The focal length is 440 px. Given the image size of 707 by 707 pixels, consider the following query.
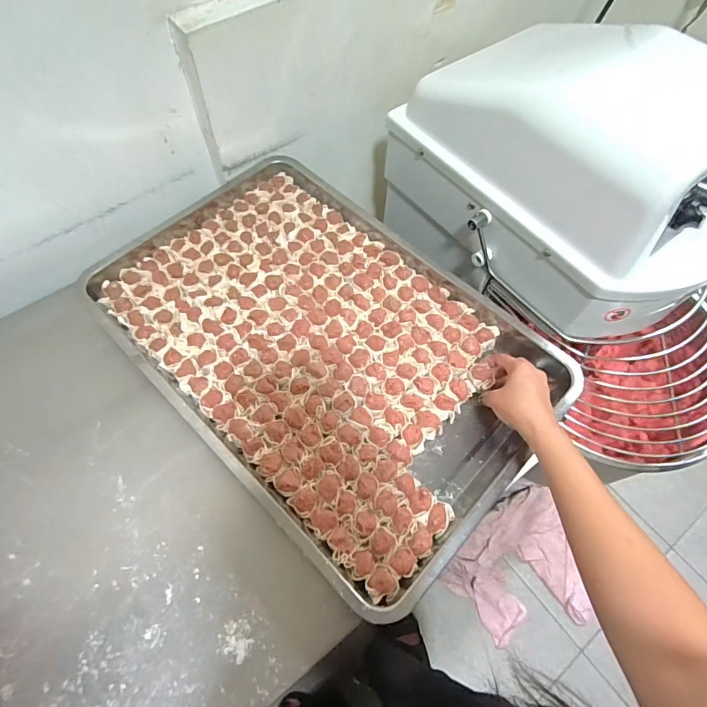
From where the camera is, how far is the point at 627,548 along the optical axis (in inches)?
13.57

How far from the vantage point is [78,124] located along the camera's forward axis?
0.577 metres

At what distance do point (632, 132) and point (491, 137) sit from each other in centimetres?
17.7

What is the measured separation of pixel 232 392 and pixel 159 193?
37.0 centimetres

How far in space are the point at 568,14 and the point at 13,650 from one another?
1373 millimetres

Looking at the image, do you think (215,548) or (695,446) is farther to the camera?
(695,446)

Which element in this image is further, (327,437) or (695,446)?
(695,446)

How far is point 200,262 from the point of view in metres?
0.632

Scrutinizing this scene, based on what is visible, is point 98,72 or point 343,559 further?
point 98,72

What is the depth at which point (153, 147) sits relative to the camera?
641 millimetres

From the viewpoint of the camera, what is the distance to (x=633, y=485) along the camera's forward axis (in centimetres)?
132.2

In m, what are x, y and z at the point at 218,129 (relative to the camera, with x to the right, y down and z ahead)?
(-0.197, -0.328, 0.637)

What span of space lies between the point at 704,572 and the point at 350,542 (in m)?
1.283

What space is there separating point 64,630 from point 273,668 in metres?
0.219

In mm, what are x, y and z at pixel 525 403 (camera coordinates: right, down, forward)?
(181, 52, 458)

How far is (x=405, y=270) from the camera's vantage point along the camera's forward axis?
626mm

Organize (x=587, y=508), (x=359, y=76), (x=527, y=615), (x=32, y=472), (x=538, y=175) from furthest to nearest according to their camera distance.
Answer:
(x=527, y=615)
(x=359, y=76)
(x=538, y=175)
(x=32, y=472)
(x=587, y=508)

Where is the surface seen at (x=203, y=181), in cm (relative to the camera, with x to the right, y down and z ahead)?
(-24.6, -28.1, 71.2)

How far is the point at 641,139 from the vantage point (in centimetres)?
51.1

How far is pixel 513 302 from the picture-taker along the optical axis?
707 millimetres

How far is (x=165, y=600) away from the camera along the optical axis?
465 millimetres

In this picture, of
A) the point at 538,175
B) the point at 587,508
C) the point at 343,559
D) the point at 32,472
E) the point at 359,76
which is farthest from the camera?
the point at 359,76

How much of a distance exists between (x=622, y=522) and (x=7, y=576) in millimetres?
613
